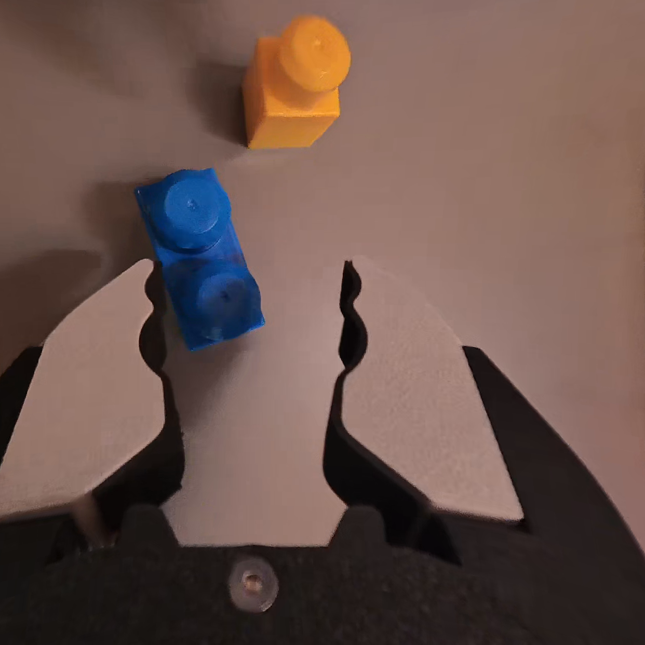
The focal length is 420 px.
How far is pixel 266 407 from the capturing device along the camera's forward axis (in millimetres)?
202

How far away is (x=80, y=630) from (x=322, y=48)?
16.4 centimetres

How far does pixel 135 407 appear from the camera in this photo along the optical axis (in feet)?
0.240

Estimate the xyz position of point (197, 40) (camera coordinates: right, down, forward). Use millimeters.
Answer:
(-59, -131, 177)

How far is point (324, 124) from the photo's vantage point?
0.174m

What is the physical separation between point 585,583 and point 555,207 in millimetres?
239

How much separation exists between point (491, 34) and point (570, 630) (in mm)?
270

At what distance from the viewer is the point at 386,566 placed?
0.182 feet

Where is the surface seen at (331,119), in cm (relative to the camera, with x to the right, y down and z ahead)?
(0.2, -8.4, 16.9)

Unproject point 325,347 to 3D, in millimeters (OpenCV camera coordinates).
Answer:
(-1, 11, 212)

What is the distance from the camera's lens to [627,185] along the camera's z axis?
276mm

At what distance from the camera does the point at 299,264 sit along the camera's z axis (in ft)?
0.667

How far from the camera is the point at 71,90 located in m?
0.158

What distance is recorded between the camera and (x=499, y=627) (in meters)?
0.053

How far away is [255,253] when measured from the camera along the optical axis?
19.5 cm
